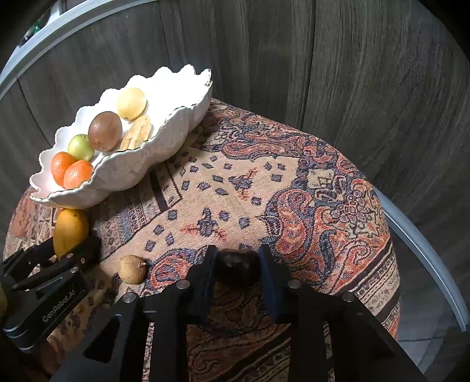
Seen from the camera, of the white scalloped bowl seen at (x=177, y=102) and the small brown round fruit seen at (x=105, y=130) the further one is the white scalloped bowl.
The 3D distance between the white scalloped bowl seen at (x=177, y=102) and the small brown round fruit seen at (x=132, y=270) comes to 23.1 cm.
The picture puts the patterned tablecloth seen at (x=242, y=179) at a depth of 16.6 cm.
